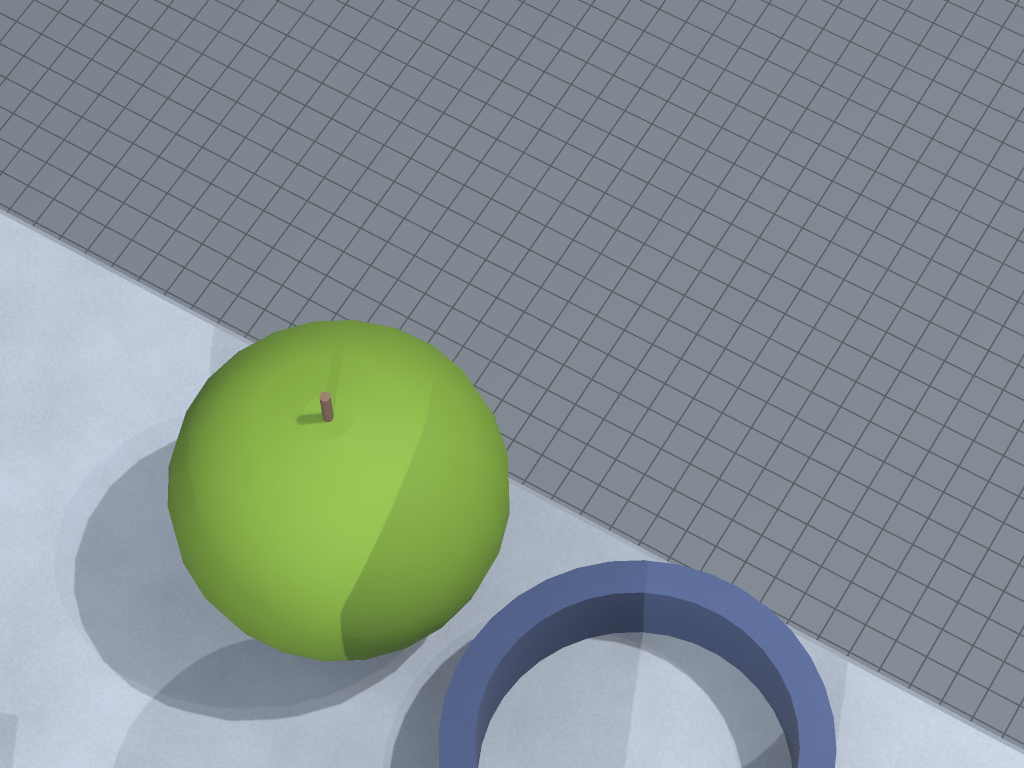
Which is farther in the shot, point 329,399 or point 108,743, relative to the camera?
point 108,743

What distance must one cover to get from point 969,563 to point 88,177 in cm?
49.0

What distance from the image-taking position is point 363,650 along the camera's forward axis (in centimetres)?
69.7

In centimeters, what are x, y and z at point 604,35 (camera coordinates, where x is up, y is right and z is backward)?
(18.4, 4.9, -156.9)

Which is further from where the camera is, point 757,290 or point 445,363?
point 757,290

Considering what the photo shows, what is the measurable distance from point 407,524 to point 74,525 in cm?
11.4

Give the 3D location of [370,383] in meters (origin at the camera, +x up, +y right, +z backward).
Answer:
(0.000, -0.033, -0.685)

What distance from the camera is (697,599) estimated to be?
0.713m

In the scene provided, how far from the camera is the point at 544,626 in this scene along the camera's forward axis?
0.715 metres

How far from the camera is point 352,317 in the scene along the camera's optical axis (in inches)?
58.71

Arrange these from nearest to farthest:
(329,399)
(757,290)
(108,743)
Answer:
(329,399)
(108,743)
(757,290)

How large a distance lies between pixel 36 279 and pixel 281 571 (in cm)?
14.8

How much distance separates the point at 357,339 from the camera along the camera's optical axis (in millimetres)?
696

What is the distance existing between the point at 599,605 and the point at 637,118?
0.849m

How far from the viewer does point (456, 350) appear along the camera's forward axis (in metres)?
1.481

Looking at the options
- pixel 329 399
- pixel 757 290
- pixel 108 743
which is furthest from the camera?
pixel 757 290

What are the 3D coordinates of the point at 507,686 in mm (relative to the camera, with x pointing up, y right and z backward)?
(-74, -1, -725)

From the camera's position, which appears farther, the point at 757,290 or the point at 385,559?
the point at 757,290

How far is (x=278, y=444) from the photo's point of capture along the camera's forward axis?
2.225ft

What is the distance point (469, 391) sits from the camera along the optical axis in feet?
2.304

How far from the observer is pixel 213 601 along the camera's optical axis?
70.2 cm

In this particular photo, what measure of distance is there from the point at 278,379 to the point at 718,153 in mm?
869

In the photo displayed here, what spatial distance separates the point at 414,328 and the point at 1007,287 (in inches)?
11.73
